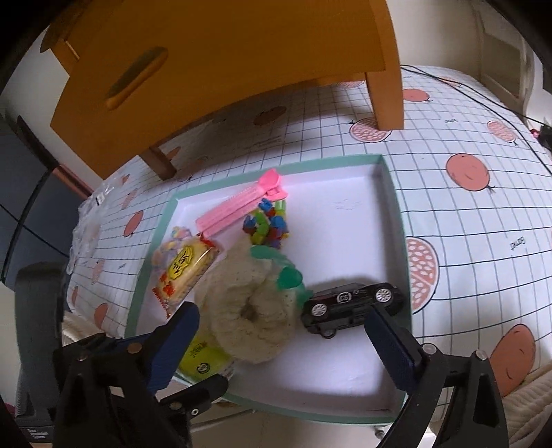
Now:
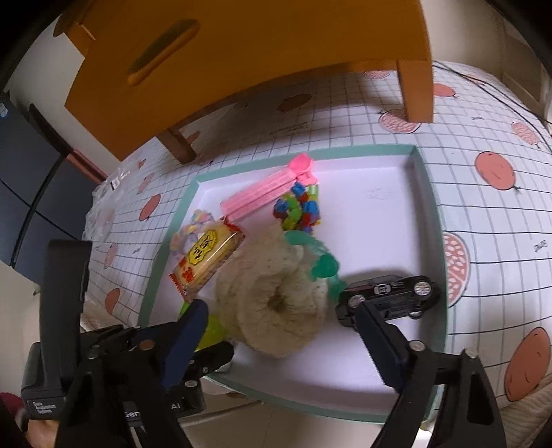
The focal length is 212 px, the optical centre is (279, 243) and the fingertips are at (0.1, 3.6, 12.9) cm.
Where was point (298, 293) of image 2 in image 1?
[268, 303]
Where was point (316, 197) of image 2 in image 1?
[283, 212]
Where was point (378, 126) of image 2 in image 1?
[349, 136]
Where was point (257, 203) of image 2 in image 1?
[229, 219]
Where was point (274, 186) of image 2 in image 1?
[245, 202]
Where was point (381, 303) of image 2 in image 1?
[344, 310]
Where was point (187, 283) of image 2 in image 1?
[168, 297]
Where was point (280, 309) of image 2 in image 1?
[254, 318]
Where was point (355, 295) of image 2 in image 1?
[318, 304]
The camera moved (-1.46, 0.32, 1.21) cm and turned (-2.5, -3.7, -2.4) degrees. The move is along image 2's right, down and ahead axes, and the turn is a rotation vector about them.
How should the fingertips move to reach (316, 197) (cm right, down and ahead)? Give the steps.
Match in image 1: (283, 212)
Lens distortion: small
Corrected for the turn = (283, 212) rotated by (2.5, 3.7, 2.4) degrees = (298, 203)
Parallax in x = 298 - 316 = -18 px
Pixels from centre = 298 - 279 = 19 px
Depth = (focal length · move right - pixels from centre · move ahead) / parallax = (212 · (-1.46) - 19 · 1.21) / (-18) = (-309.52 - 22.99) / (-18) = -332.51 / (-18) = 18.5 cm
Right of the camera = (x - centre x) · depth / focal length = (316 - 279) · 18.5 / 212 = 3.2 cm
Down from the camera = (y - centre y) · depth / focal length = (197 - 243) · 18.5 / 212 = -4.0 cm
Offset = (right, down, depth) - fingertips = (3.2, -4.0, 18.5) - (0.1, 3.6, 12.9) = (3.1, -7.6, 5.6) cm
Between the fingers? no
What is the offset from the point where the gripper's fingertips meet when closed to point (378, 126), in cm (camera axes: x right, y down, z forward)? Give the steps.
Match in image 1: (349, 136)
Lens distortion: too large to triangulate
Estimated depth ≈ 23.4 cm
Right of the camera ≈ 13.6 cm
Down from the camera ≈ -16.0 cm
Offset = (right, down, depth) - fingertips = (13.6, -16.0, 23.4) - (0.1, 3.6, 12.9) = (13.5, -19.6, 10.5) cm
Between the fingers? no
